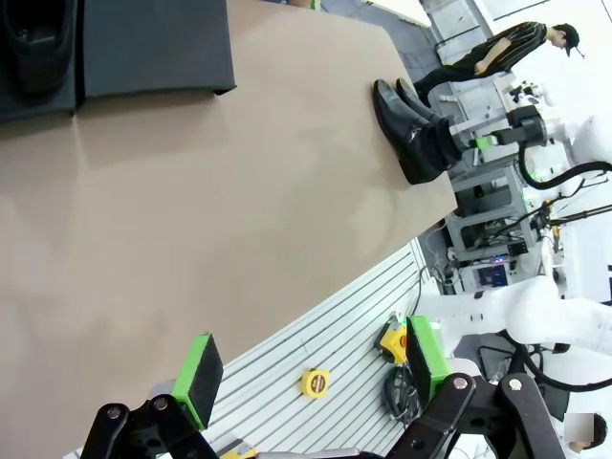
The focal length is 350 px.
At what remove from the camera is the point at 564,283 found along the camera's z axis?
2.18 m

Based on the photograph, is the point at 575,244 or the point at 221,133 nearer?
the point at 221,133

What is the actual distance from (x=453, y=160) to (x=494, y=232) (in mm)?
2387

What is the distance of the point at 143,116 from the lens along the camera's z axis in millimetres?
419

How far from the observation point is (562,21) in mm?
2539

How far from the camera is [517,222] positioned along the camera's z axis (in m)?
2.38

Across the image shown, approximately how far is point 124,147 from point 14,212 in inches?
6.54

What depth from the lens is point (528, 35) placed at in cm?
214.6

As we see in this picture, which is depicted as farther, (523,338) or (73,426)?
(523,338)

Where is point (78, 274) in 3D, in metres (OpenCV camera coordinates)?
(-0.262, 0.045, 0.337)

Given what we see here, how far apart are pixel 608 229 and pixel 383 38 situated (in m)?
2.69

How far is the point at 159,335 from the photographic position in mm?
387

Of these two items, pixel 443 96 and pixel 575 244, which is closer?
pixel 575 244

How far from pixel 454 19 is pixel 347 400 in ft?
14.52

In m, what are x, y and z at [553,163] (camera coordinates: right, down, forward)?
(2.365, -0.688, 2.718)

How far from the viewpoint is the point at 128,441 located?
88mm

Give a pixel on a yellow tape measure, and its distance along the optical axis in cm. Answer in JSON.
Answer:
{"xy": [315, 383], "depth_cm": 67.9}

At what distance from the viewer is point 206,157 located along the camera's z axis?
47.6cm
